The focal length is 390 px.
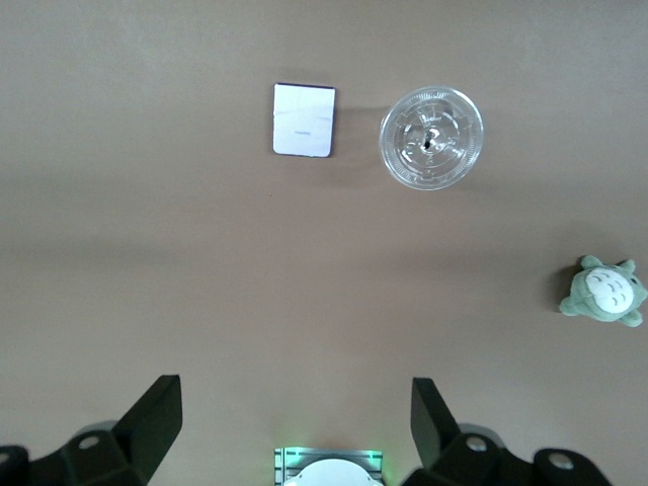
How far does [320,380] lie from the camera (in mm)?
649

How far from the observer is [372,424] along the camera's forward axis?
68.2 centimetres

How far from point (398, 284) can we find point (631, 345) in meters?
0.392

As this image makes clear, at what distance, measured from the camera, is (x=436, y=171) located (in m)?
0.390

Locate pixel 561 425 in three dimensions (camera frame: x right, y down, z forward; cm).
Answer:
(40.9, 31.6, 67.6)

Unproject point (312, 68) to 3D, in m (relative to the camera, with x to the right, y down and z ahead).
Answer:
(-0.018, -0.219, 0.486)

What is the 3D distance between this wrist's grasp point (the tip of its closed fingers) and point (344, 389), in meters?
0.526

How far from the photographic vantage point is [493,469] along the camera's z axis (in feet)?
0.315

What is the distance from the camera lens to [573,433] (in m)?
0.681

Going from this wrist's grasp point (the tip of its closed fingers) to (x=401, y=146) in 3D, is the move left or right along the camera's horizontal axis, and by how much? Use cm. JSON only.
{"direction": "right", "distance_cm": 8.4}

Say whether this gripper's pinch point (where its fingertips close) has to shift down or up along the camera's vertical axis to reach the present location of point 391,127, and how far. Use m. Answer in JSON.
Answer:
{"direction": "up", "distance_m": 0.173}

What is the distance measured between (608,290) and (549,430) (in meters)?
0.311

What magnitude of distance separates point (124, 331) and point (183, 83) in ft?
1.290

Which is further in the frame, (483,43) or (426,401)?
(483,43)

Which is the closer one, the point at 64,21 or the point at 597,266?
the point at 64,21

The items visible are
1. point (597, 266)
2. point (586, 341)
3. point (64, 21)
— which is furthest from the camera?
point (586, 341)

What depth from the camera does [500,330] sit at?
61.2cm

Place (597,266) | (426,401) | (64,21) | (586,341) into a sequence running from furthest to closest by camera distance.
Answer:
(586,341) > (597,266) > (64,21) > (426,401)

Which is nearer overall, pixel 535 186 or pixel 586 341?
pixel 535 186

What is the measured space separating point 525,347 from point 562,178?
0.272 meters

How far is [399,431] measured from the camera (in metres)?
0.687

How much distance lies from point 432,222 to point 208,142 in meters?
0.326

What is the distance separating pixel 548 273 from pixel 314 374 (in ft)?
1.293

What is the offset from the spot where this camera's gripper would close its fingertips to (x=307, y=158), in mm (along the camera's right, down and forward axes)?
(-15, -175, 360)

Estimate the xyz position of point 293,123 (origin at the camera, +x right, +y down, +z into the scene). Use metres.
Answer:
(-0.043, -0.155, 0.500)

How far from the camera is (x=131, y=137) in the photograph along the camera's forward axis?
20.32 inches

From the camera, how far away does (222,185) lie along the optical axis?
1.762 feet
